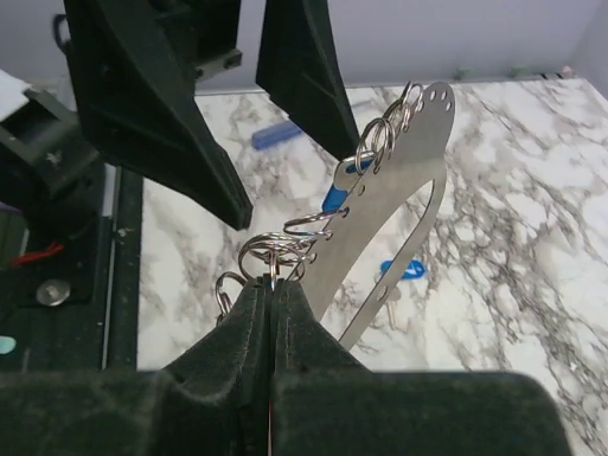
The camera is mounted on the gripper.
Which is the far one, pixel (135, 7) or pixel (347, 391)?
pixel (135, 7)
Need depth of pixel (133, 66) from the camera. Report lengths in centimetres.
16.1
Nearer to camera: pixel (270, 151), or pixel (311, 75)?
pixel (311, 75)
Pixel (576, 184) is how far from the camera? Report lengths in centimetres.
60.3
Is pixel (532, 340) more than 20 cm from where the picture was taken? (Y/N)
Y
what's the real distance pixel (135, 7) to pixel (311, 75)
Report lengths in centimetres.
9.2
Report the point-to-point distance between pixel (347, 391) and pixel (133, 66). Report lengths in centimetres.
15.8
